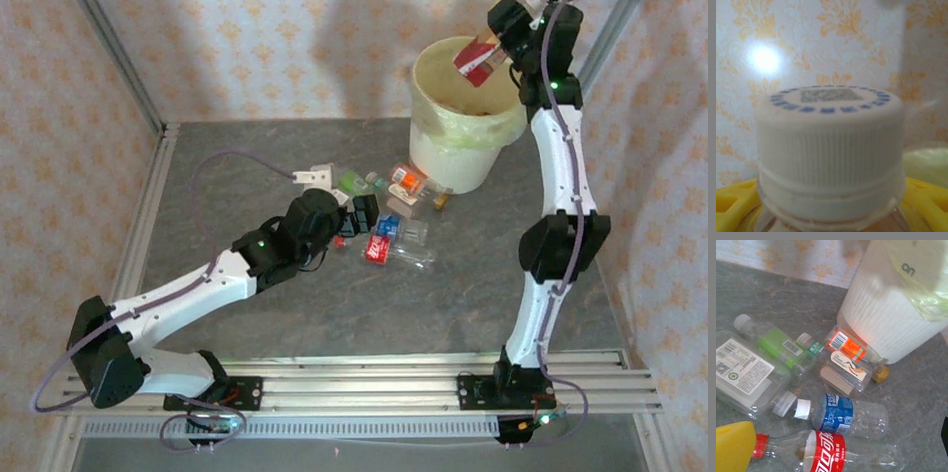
Operator: How far ahead of the fingertips, along the approach axis, is the bin at (886,312) in cm? Use a full sentence.
Robot: Moving straight along its axis, the tool tip reaches the level of the bin at (886,312) after 29.0 centimeters.
Operator: Relative to my gripper, is the bin at (886,312) on the left or the right? Use a full sentence.
Robot: To bring the tool in line with the bin at (886,312), nudge it right.
